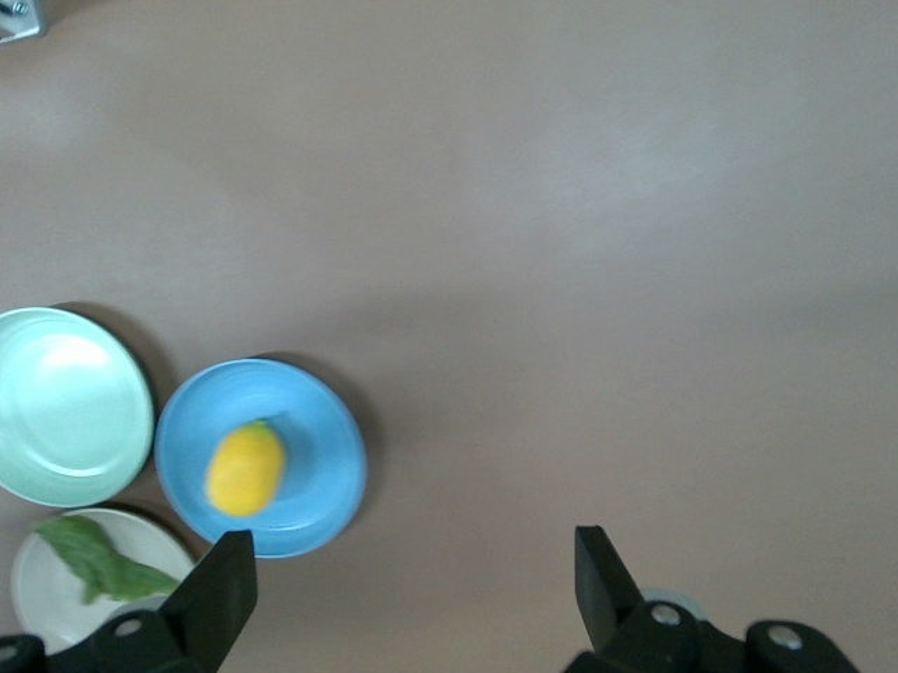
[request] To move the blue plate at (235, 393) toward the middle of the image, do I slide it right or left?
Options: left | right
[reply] right
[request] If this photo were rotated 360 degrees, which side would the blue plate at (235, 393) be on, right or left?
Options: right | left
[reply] left
